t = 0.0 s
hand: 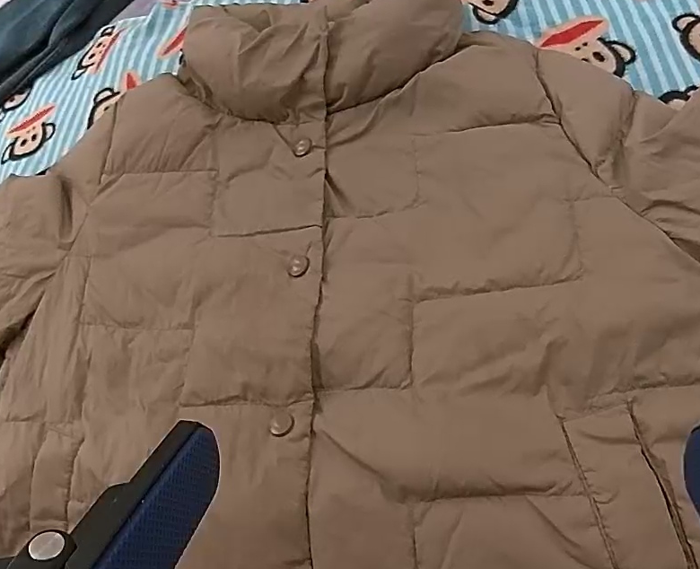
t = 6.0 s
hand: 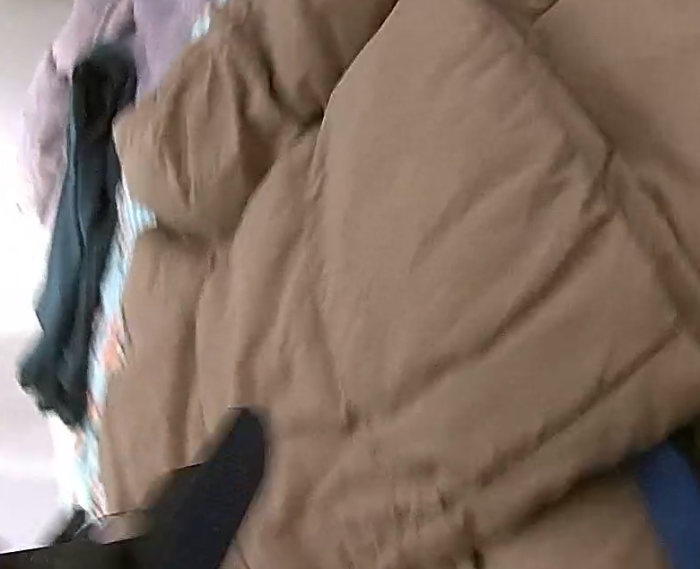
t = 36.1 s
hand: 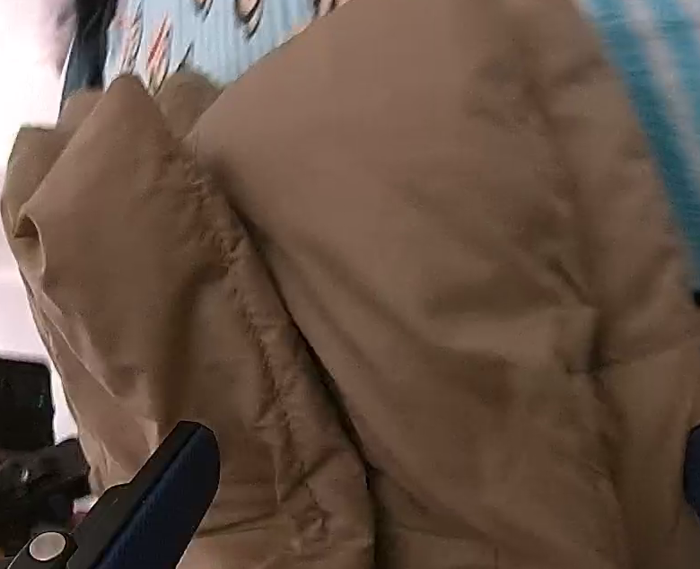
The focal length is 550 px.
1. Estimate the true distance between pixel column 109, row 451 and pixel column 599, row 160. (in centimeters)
about 15.7 centimetres
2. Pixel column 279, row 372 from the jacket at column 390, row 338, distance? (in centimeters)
about 3.3 centimetres
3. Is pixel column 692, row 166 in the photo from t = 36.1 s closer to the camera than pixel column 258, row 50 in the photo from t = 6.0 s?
yes
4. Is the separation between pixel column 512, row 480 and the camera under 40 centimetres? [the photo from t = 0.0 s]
yes
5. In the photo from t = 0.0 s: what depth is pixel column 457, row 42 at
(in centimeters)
about 38.5 centimetres
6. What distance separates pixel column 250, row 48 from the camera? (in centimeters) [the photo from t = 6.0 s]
about 19.6 centimetres
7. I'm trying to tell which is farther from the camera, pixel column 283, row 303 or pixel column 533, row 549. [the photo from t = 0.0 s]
pixel column 283, row 303
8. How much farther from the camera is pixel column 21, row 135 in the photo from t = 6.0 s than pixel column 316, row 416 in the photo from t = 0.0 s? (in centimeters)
56.6 centimetres
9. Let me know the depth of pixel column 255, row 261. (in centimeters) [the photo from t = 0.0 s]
about 35.9 centimetres
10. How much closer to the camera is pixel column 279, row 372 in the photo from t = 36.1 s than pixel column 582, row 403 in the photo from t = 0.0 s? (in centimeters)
13.4 centimetres
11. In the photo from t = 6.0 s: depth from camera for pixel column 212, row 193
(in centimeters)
about 22.8 centimetres
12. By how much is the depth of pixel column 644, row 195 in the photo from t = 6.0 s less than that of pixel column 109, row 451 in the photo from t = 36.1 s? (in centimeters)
6.1 centimetres
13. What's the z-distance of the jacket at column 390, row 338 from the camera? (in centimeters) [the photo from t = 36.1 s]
about 10.8 centimetres
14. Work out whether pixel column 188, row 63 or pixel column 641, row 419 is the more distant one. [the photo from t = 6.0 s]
pixel column 188, row 63
